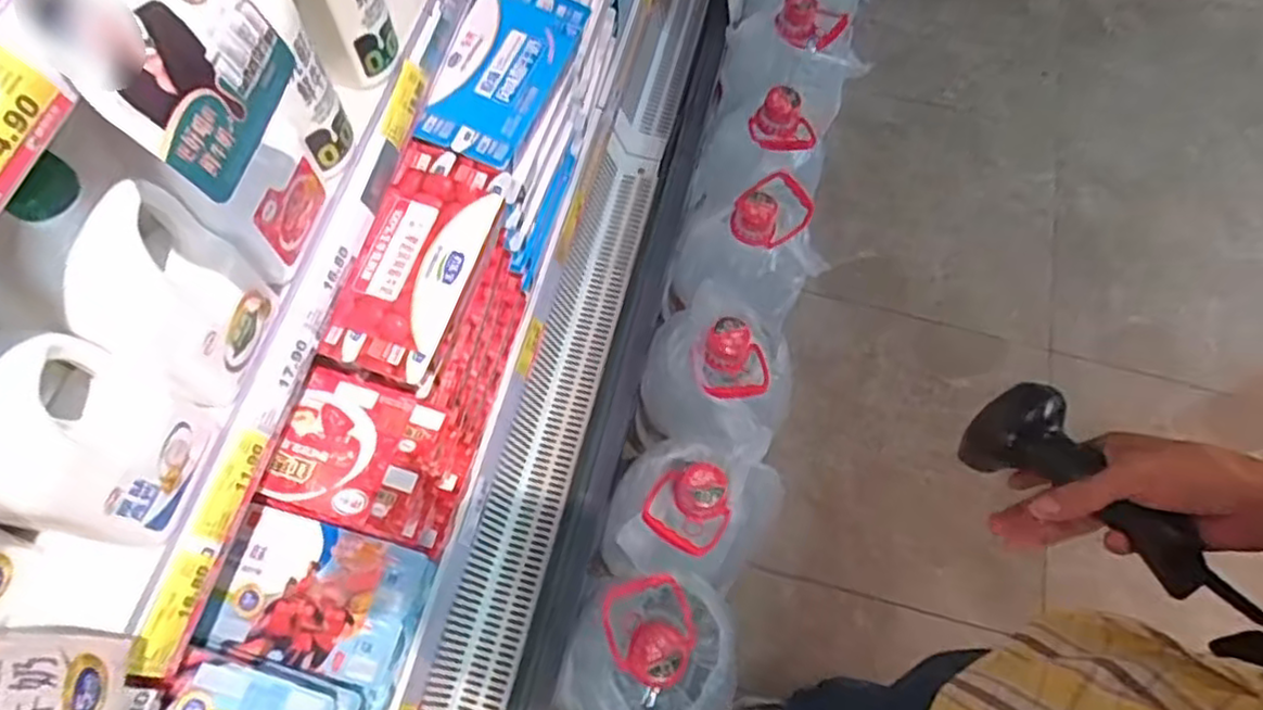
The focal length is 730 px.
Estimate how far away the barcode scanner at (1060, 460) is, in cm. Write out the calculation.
Opposite edges: (971, 421), (1207, 570)
Actual size ≈ 18.4 cm
Size in the image = sqrt((1207 - 971)^2 + (570 - 421)^2) = 279 px
Distance from the camera = focal length * actual size / size in the image = 730 * 18.4 / 279 = 48.1 cm
